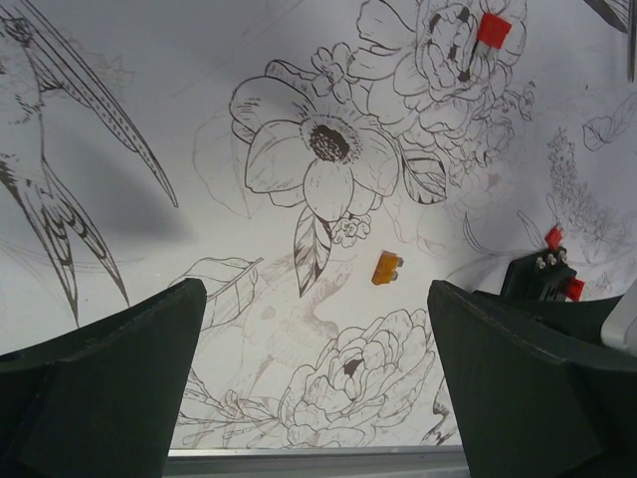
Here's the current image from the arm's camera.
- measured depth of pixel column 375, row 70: 18cm
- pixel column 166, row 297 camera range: 12cm
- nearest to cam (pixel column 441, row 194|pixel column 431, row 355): pixel column 441, row 194
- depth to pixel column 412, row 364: 30cm
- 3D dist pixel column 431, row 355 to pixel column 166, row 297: 24cm
